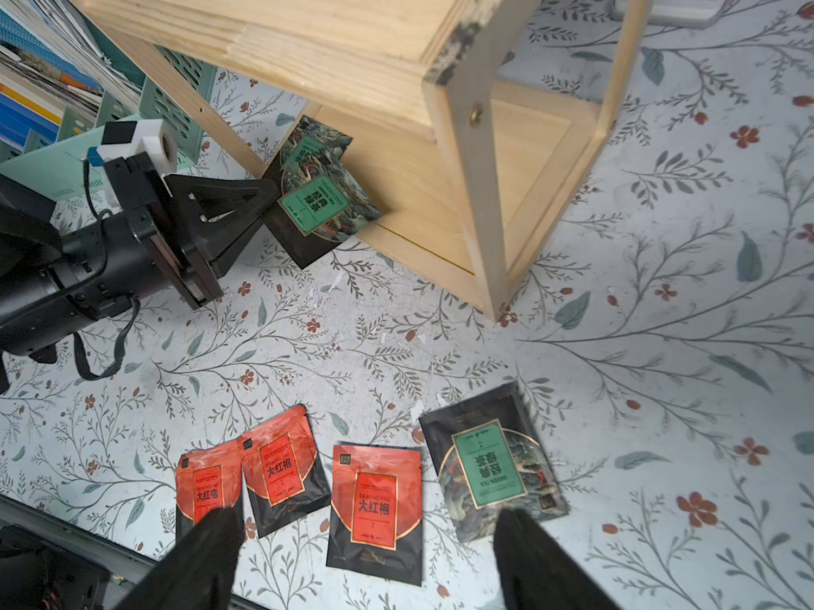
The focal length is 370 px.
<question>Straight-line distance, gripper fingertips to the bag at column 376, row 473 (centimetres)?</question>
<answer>22.1</answer>
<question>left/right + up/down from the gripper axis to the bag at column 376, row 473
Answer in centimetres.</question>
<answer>right 0.4, down 15.6</answer>
